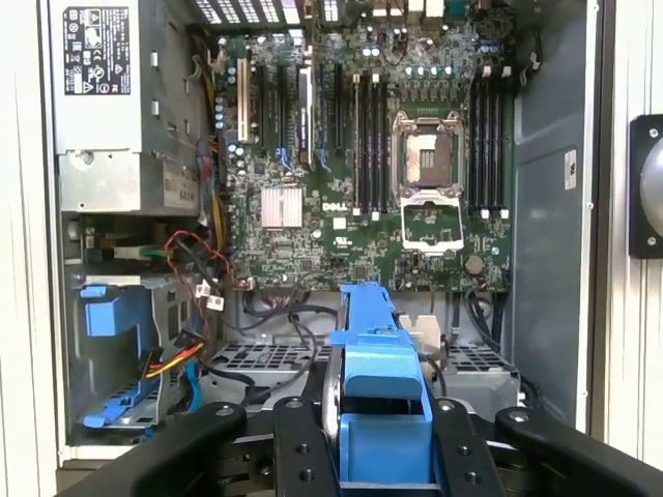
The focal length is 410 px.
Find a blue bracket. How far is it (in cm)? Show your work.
Location: (385, 449)
Endpoints: (343, 386), (424, 381)
Size in the image = sqrt((424 - 343)**2 + (386 - 381)**2) = 81 px
Real size ~ 2.1 cm
Depth = focal length * real size / size in the image = 410 * 2.1 / 81 = 10.6 cm
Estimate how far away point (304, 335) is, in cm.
46.9
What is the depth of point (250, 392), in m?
0.378
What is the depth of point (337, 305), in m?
0.466
